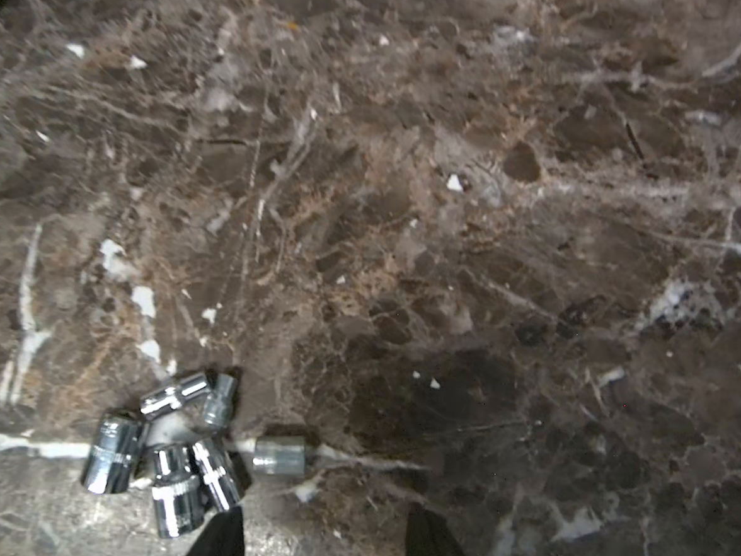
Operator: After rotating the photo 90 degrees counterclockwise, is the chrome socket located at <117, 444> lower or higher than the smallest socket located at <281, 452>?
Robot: lower
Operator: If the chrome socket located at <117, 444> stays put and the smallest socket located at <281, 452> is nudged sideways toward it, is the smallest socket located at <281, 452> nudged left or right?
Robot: left
